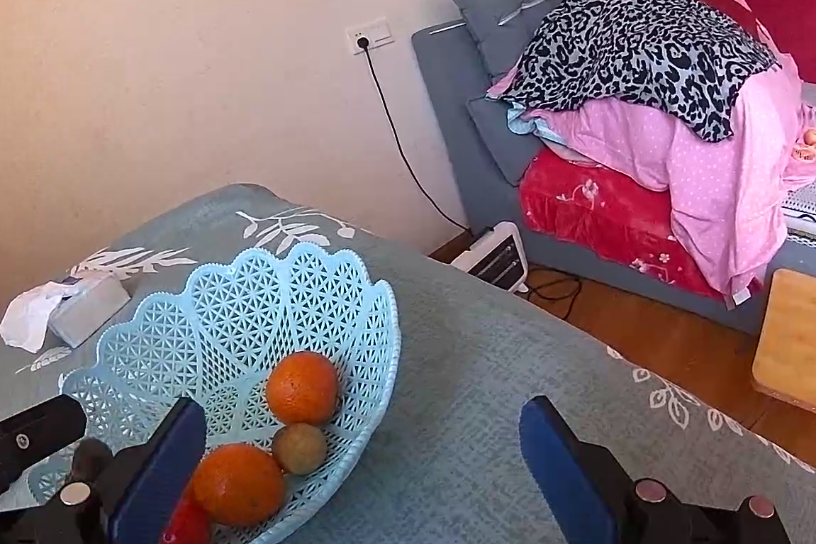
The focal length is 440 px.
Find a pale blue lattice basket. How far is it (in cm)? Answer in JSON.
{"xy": [212, 344], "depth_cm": 28.2}
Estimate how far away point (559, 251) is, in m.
1.345
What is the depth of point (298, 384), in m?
0.198
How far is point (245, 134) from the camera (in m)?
1.206
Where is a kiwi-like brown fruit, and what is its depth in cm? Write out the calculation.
Position in the image: (298, 442)
Opposite edges: (271, 448), (327, 448)
Size in the image = 327 − 271 = 56 px
Physical size ≈ 2.5 cm
Depth = focal length × physical size / size in the image = 440 × 2.5 / 56 = 19.6 cm
